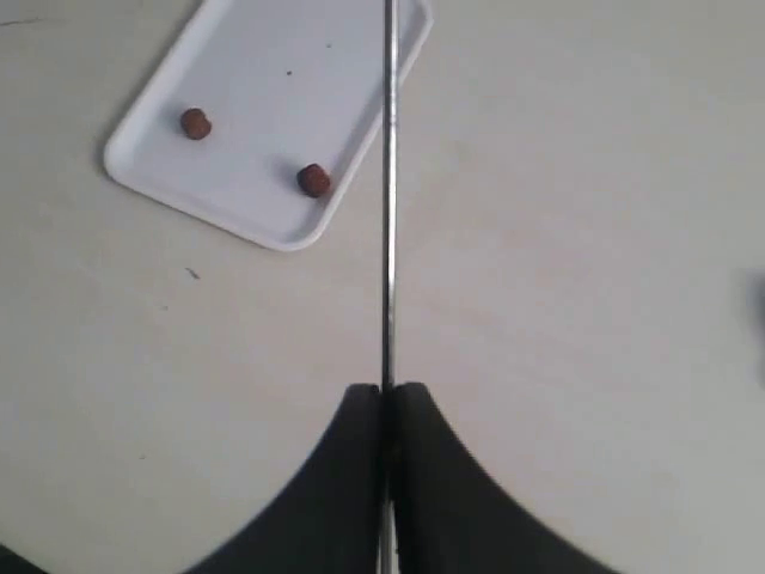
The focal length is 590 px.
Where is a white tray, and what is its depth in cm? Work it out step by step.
Position in the image: (285, 72)
Edge pixels: (171, 50), (365, 151)
Apparent span = sqrt((365 - 171)**2 + (151 - 50)**2) = 219 px
Real span ~ 19.3 cm
Distance = focal length * real span / apparent span = 590 * 19.3 / 219 = 52.0 cm
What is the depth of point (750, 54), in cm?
51.2
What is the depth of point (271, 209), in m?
0.470
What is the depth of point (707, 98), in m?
0.499
